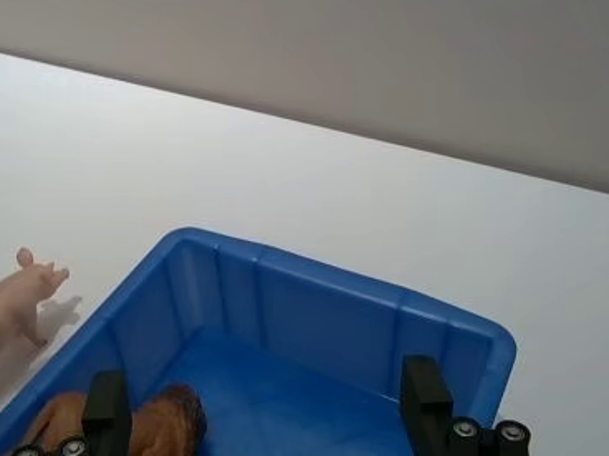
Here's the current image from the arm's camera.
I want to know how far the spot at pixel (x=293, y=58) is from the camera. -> approx. 0.534 m
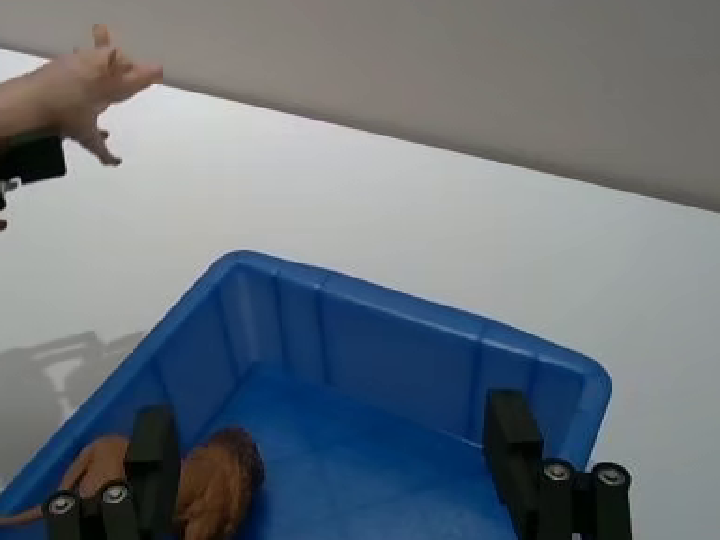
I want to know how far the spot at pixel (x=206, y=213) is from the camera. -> approx. 0.489 m
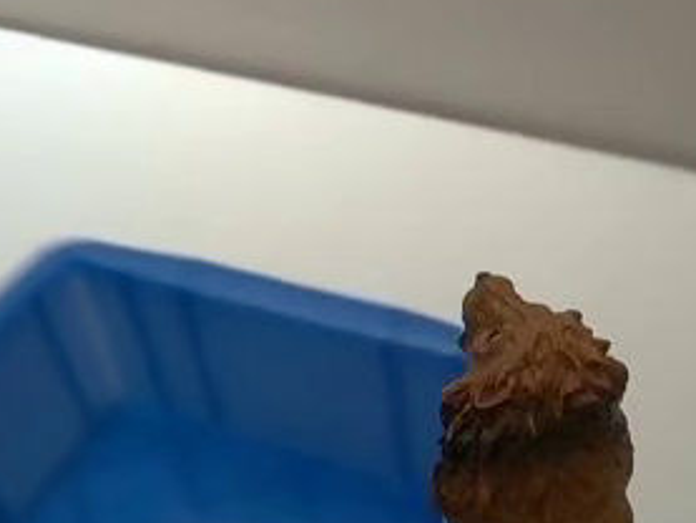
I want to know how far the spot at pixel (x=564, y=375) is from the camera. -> approx. 0.153 m
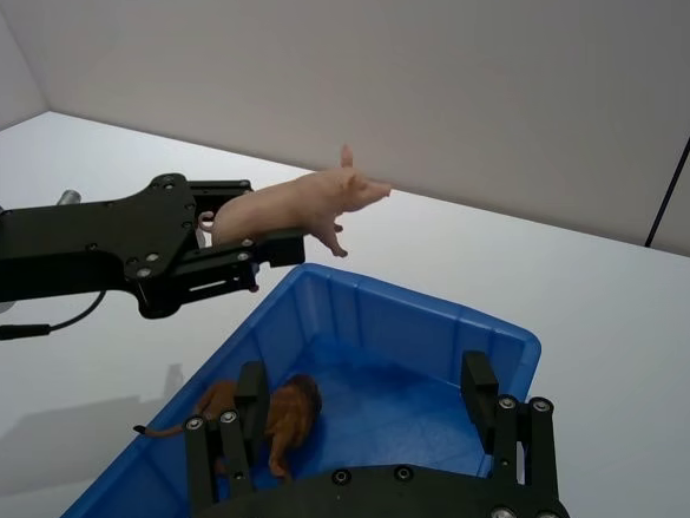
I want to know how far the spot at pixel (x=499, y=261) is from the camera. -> approx. 0.439 m
